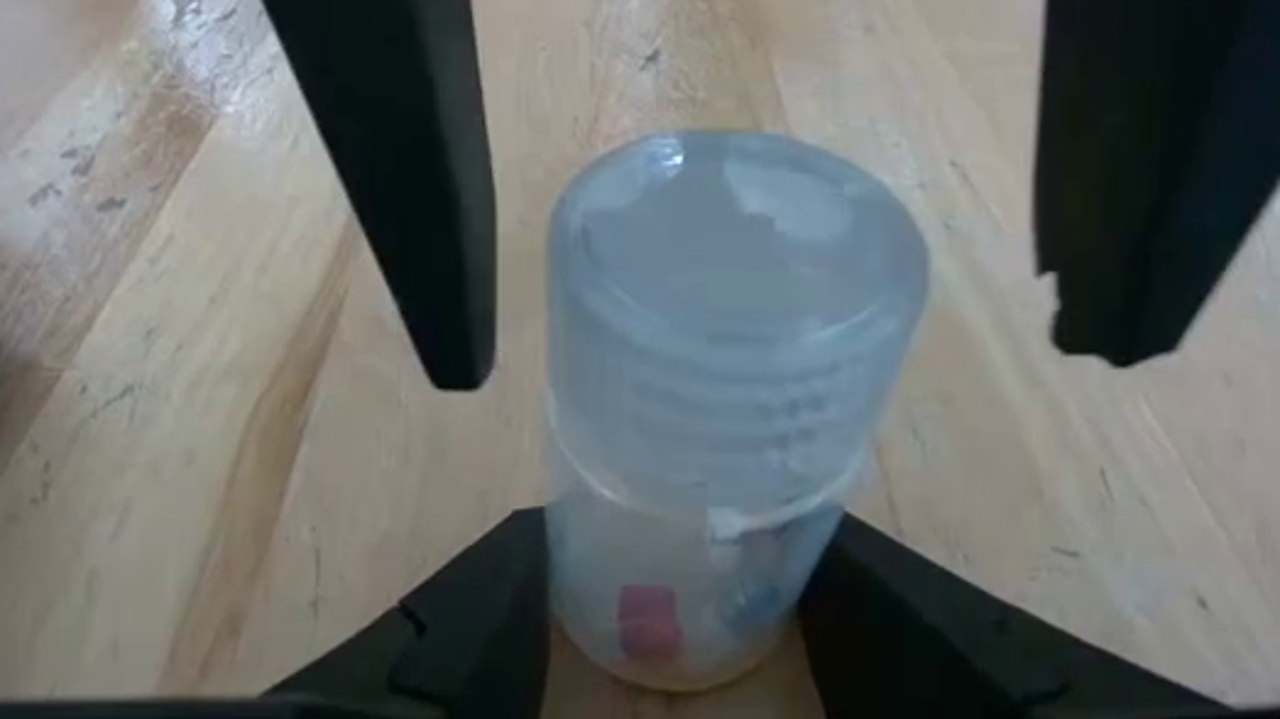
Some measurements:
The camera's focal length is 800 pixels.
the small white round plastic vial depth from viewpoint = 67 millimeters
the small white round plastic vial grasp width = 30 millimeters
